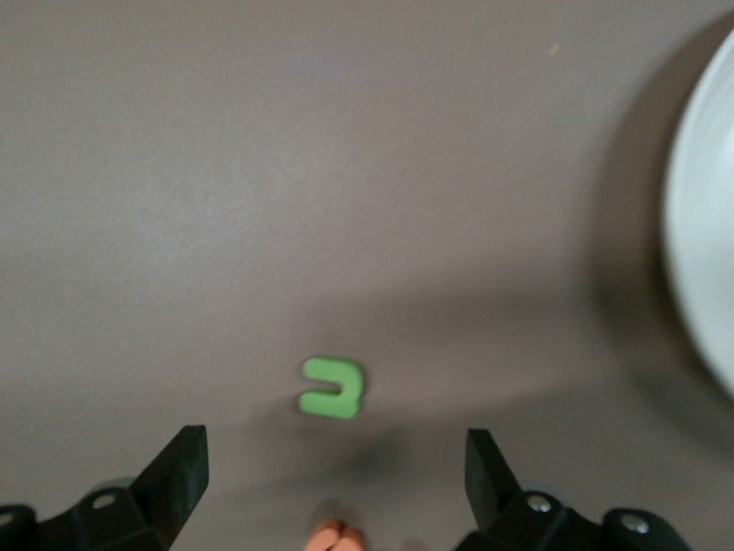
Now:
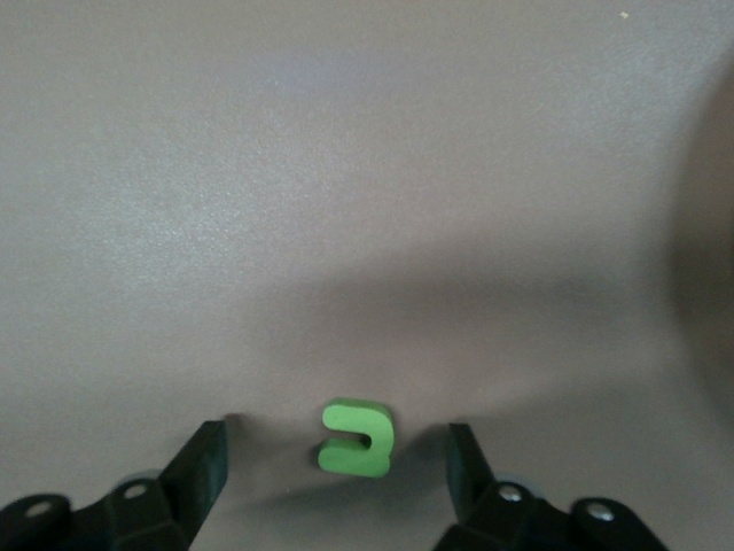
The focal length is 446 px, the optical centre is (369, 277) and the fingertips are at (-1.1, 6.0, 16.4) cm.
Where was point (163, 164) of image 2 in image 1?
[181, 162]
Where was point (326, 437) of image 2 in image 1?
[306, 387]
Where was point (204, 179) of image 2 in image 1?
[214, 174]
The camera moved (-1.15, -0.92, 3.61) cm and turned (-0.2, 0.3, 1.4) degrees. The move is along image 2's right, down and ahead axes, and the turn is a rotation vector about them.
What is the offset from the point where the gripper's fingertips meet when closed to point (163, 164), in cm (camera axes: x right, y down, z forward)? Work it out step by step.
Same point in image 1: (181, 162)
Lens distortion: small
Without the rotation = (181, 162) rotated by (0.2, -0.3, -1.4) degrees = (175, 165)
Shift in x = 175 - 163 = 12 px
Pixels from centre = 175 - 369 = -194 px
Depth = (focal length · move right - pixels from centre · move ahead) / shift = (446 · (-1.15) - (-194) · 3.61) / 12 = (-512.9 - (-700.34)) / 12 = 187.44 / 12 = 15.6 cm
Right of the camera = (x - centre x) · depth / focal length = (163 - 369) · 15.6 / 446 = -7.2 cm
Down from the camera = (y - centre y) · depth / focal length = (164 - 277) · 15.6 / 446 = -4.0 cm
From the fingertips = (right, down, depth) - fingertips = (-7.2, -4.0, 15.6) - (-1.1, 6.0, 16.4) = (-6.1, -10.0, -0.8) cm
Would the fingertips close on that exact spot? no
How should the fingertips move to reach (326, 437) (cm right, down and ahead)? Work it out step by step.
Same point in image 1: (306, 387)
Lens distortion: small
Without the rotation = (306, 387) rotated by (0.2, -0.3, -1.4) degrees = (306, 387)
Shift in y = 387 - 437 = -50 px
Pixels from centre = 387 - 277 = 110 px
Depth = (focal length · move down - pixels from centre · move ahead) / shift = (446 · (-0.92) - 110 · 3.61) / (-50) = (-410.32 - 397.1) / (-50) = -807.42 / (-50) = 16.1 cm
Right of the camera = (x - centre x) · depth / focal length = (326 - 369) · 16.1 / 446 = -1.6 cm
Down from the camera = (y - centre y) · depth / focal length = (437 - 277) · 16.1 / 446 = 5.8 cm
From the fingertips = (right, down, depth) - fingertips = (-1.6, 5.8, 16.1) - (-1.1, 6.0, 16.4) = (-0.5, -0.2, -0.3) cm
Would the fingertips close on that exact spot? yes
